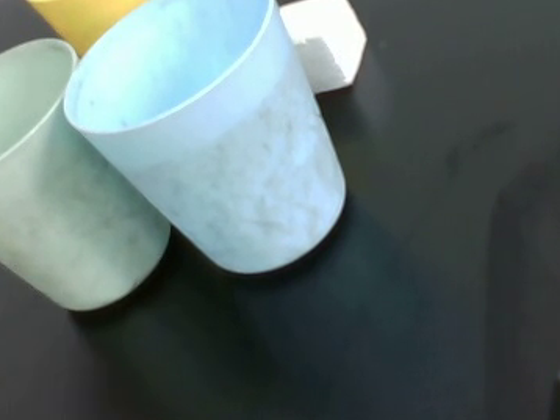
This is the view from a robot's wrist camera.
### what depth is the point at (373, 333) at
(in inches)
Around 11.0 in.

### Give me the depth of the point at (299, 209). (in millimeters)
It's roughly 300 mm from the lens.

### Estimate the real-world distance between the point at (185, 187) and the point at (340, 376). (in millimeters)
Somewhere around 71 mm.

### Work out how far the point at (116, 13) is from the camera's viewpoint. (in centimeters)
Depth: 38.3 cm.

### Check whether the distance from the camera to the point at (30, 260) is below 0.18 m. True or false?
False

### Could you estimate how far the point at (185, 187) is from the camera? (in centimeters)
It's 27.9 cm away.

